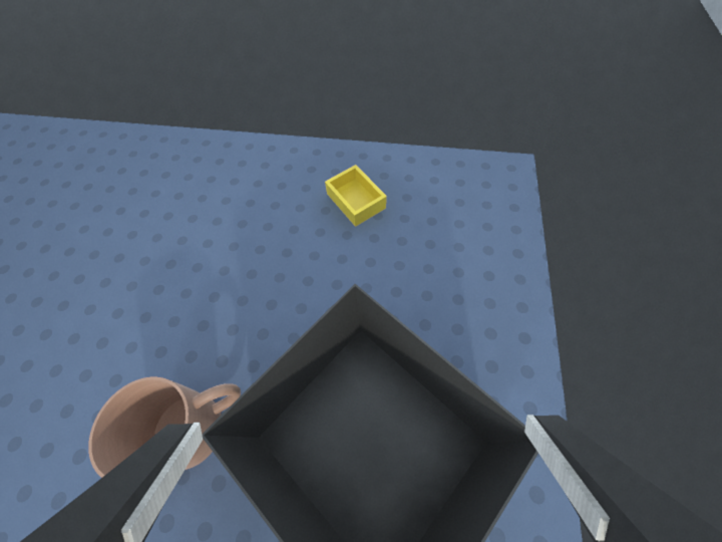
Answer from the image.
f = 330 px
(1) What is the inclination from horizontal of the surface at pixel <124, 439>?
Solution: 87 deg
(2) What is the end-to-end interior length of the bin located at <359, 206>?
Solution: 6 cm
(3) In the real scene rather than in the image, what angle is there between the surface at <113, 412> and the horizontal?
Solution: 88 deg
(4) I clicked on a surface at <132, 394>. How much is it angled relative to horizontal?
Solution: 88 deg
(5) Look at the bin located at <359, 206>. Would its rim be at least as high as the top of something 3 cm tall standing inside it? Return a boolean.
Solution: false
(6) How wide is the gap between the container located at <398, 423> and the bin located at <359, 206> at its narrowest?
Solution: 14 cm
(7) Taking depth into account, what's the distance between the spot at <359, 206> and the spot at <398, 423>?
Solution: 27 cm
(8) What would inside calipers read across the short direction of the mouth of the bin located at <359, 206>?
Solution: 4 cm
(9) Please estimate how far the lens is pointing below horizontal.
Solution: 62 deg
